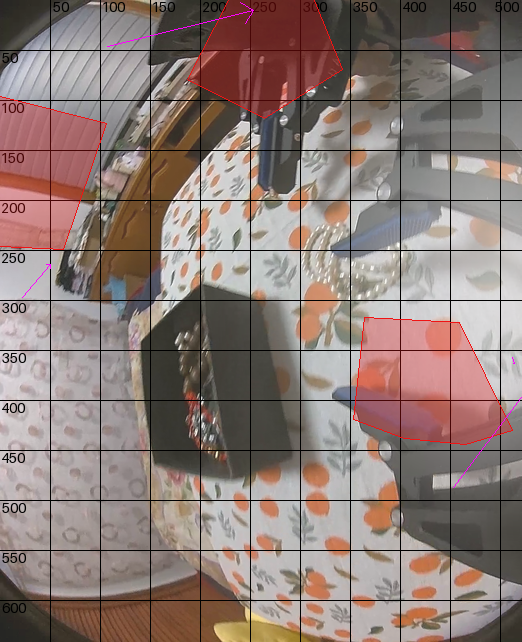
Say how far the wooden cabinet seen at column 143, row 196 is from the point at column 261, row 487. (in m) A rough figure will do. ~1.53 m.
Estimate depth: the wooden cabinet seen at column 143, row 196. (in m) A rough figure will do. ~1.17 m.
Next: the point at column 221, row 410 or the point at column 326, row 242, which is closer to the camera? The point at column 221, row 410.
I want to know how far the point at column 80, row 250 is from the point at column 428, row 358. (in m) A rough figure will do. ~1.90 m.
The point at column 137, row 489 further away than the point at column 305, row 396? Yes.
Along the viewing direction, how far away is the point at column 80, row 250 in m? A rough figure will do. ~1.27 m.
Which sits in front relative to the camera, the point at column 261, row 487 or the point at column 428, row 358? The point at column 428, row 358.
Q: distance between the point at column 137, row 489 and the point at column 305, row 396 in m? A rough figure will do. ~2.01 m.
